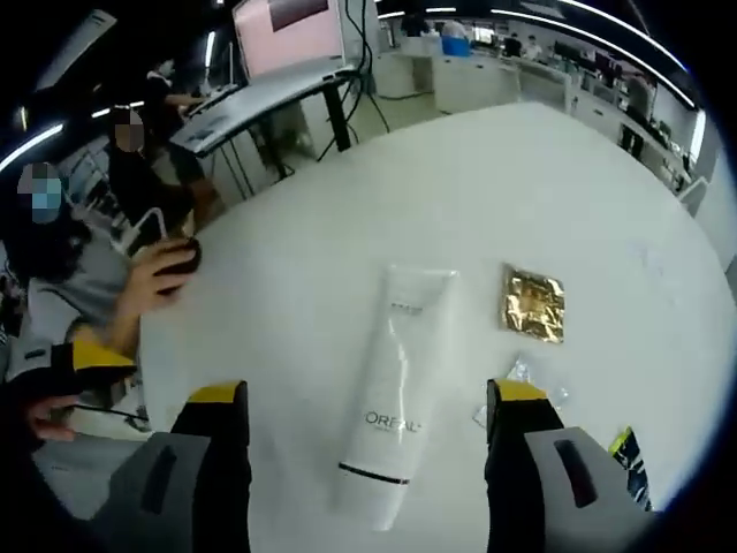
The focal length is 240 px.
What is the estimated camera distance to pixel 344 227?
0.823 ft

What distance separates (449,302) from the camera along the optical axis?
183 mm

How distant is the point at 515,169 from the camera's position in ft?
0.913

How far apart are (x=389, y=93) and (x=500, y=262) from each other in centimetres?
366.1

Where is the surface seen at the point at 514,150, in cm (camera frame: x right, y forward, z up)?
(25.1, 31.4, 21.4)

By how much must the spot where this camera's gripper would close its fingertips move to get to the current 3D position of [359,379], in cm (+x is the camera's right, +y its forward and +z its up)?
(-1.5, 3.2, -1.6)

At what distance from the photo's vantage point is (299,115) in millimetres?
1396

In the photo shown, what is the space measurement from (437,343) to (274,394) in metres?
0.127

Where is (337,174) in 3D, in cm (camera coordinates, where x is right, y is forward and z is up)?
(-3.8, 31.8, 14.3)

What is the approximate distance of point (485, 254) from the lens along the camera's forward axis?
204 millimetres

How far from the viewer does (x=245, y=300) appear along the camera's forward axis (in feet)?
0.708

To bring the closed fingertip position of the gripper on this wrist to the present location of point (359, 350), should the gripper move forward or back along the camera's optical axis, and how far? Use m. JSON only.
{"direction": "forward", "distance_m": 0.045}

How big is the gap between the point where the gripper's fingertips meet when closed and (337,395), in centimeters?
4.9

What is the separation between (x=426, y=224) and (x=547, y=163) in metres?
0.281

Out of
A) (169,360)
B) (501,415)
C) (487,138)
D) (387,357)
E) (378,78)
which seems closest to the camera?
(501,415)

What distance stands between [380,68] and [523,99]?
230.1cm

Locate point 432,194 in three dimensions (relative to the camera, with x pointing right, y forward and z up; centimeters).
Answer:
(7.8, 26.3, 9.6)

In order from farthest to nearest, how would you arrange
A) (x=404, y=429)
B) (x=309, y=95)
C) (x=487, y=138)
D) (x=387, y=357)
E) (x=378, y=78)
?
(x=378, y=78)
(x=487, y=138)
(x=309, y=95)
(x=387, y=357)
(x=404, y=429)

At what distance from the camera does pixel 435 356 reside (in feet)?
0.525

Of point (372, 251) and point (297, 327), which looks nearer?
point (297, 327)

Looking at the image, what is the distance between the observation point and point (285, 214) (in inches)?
11.14

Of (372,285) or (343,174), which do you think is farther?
(343,174)

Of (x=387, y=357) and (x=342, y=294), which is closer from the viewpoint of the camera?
(x=387, y=357)

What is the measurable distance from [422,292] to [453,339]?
47 millimetres

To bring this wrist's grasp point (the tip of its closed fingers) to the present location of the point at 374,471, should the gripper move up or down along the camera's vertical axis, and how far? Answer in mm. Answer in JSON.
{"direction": "down", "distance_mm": 47}

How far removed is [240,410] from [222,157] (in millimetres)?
1678

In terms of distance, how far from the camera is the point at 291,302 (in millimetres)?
206
